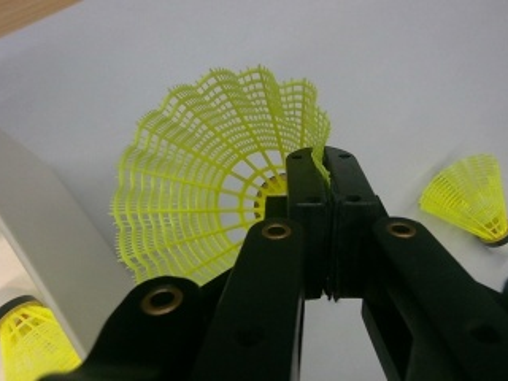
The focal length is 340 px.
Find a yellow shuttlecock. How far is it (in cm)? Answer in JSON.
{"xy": [446, 197], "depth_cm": 29.1}
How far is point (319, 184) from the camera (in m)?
0.097
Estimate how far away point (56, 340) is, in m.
0.188
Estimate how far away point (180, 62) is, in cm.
29.6
